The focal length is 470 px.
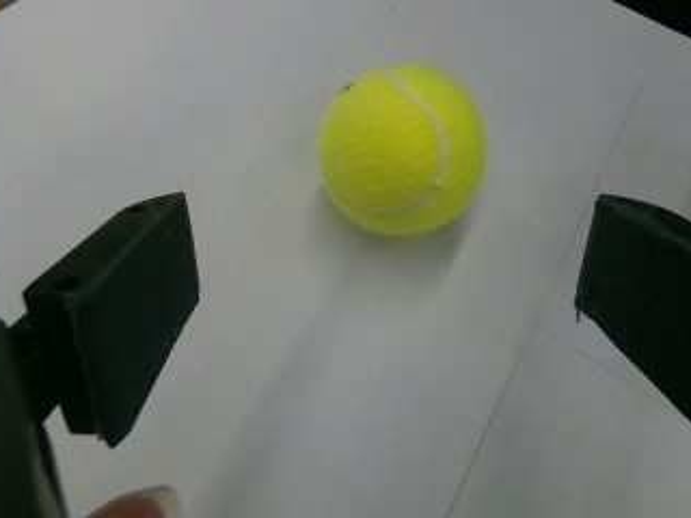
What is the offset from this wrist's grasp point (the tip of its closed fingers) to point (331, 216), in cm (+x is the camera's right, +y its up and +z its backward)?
(-1.4, 1.4, -10.3)

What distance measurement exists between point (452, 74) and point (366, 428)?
0.196m

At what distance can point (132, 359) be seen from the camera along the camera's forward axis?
78mm

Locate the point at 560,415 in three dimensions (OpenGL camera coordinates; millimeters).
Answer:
(85, -62, -183)

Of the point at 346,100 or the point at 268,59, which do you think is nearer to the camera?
the point at 346,100

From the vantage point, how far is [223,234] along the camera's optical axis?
20.0 centimetres

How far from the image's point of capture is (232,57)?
0.804 feet

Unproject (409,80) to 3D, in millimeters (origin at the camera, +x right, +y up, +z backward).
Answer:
(22, 62, -161)

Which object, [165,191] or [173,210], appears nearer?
[173,210]

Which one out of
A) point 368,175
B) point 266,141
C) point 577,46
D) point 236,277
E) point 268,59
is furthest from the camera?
point 577,46

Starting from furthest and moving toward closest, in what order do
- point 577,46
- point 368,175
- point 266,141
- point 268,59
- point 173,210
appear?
point 577,46, point 268,59, point 266,141, point 368,175, point 173,210

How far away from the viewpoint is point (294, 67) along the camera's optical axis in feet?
0.811

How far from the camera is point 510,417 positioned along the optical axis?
0.180 meters

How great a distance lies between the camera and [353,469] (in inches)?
6.50

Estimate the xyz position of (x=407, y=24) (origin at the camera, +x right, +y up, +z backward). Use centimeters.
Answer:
(3.6, 13.8, -27.4)

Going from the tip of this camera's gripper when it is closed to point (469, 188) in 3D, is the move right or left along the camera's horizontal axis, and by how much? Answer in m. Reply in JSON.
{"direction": "right", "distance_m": 0.038}

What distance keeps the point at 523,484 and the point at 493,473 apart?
12 millimetres

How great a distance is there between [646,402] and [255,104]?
8.73 inches

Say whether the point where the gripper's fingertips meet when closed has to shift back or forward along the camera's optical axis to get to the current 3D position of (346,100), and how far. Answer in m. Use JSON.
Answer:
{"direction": "forward", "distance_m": 0.061}

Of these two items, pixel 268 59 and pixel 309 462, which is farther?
pixel 268 59

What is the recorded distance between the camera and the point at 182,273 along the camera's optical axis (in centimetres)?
9.5

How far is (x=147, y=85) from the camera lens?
0.230m

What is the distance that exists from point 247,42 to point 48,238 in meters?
0.141

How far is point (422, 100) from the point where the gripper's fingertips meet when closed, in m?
0.073

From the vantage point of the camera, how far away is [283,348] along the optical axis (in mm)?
181

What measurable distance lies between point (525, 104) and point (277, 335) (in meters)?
0.187

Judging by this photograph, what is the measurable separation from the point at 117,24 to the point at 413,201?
0.634ft
